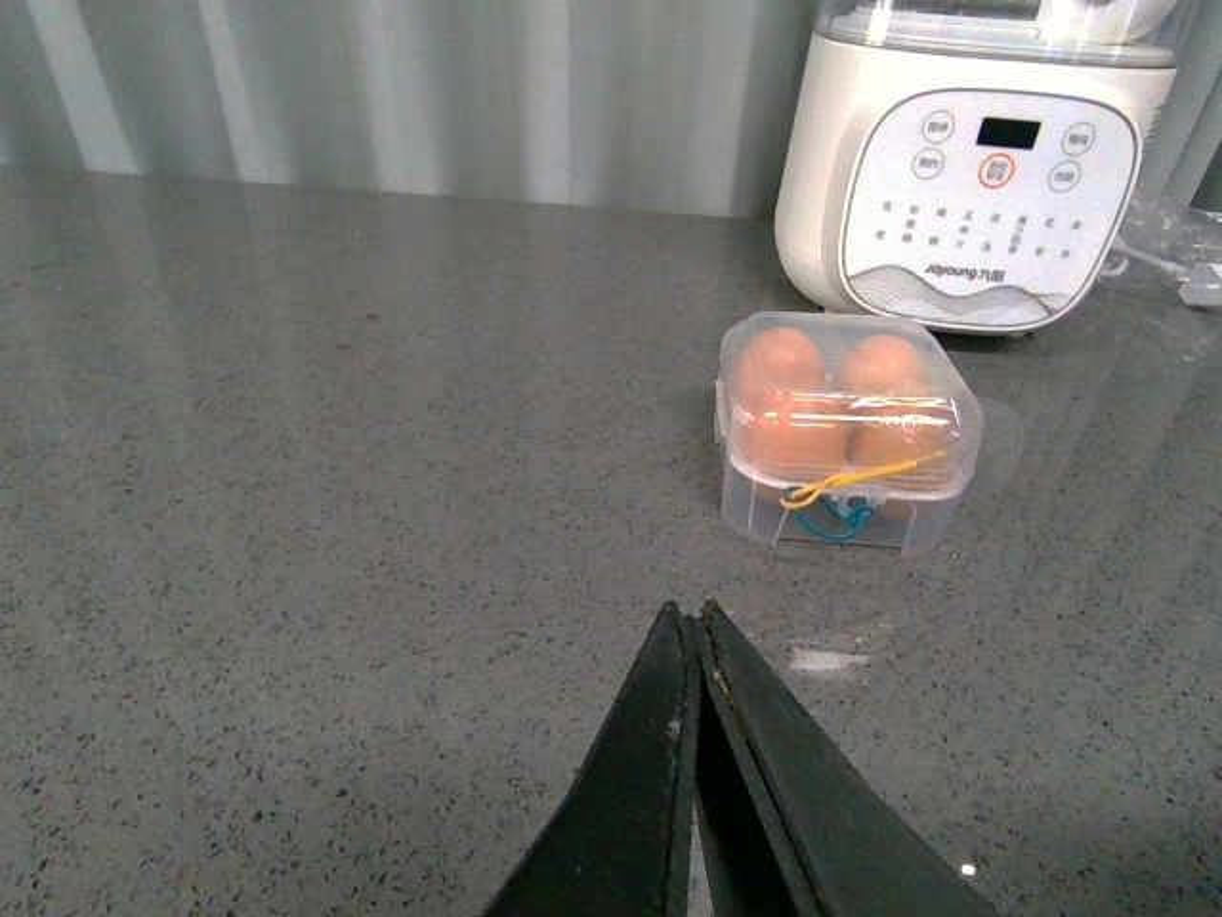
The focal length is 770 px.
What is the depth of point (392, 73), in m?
0.684
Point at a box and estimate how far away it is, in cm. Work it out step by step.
Location: (850, 425)
Opposite edges: (716, 423), (981, 440)
Size in the image = √((981 - 716)² + (440 - 423)²) = 266 px
Real size ≈ 10.4 cm
Distance from the camera = focal length × real size / size in the image = 770 × 10.4 / 266 = 30.1 cm
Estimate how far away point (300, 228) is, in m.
0.639
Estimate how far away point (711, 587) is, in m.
0.295
